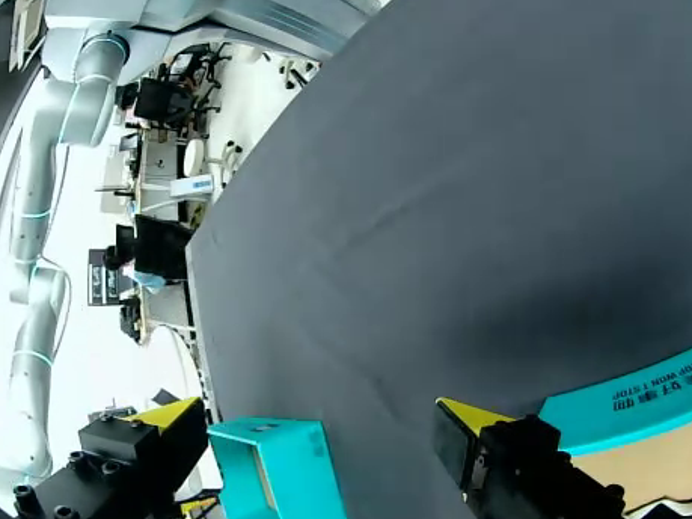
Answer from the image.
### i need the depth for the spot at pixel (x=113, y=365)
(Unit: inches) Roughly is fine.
90

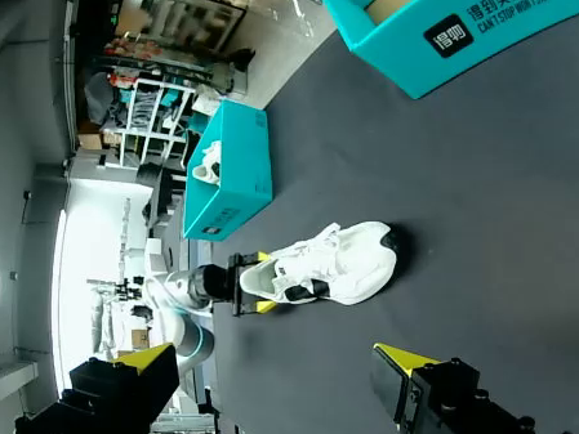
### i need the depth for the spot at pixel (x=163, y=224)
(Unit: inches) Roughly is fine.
157

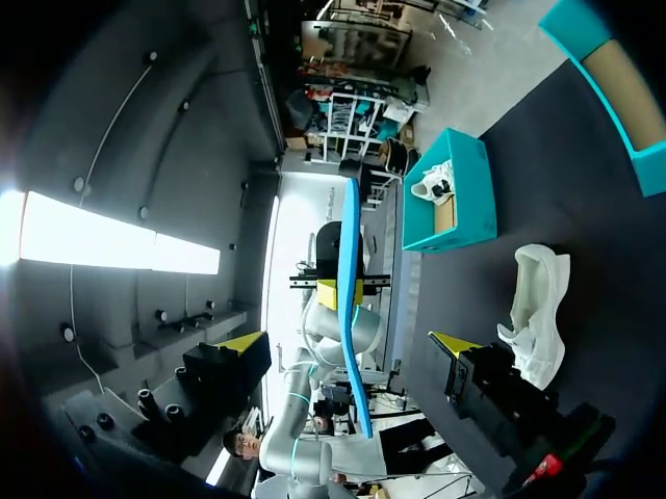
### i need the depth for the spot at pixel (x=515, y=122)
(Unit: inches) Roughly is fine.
14

